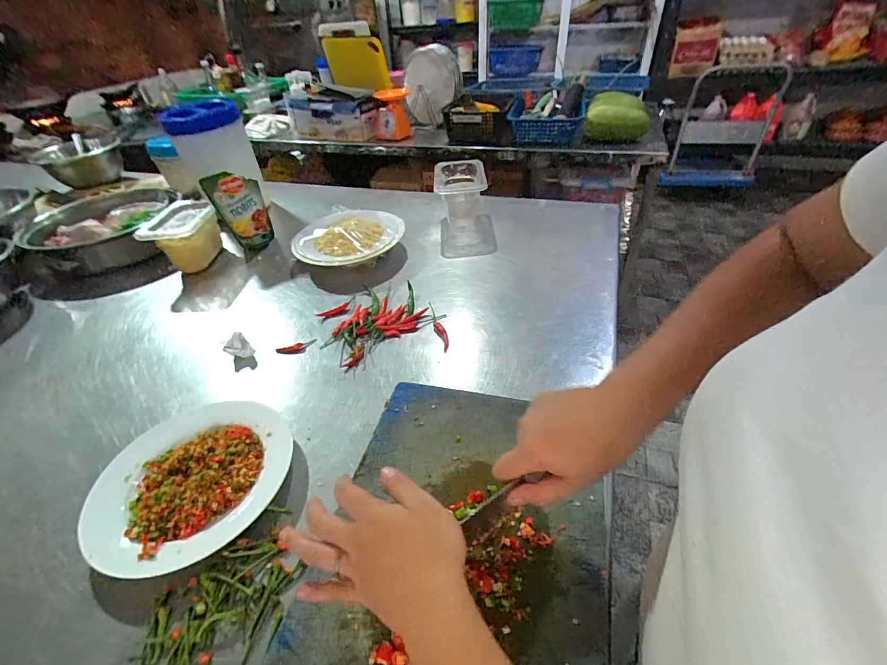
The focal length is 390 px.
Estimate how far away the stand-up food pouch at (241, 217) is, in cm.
84.2
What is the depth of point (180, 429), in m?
0.41
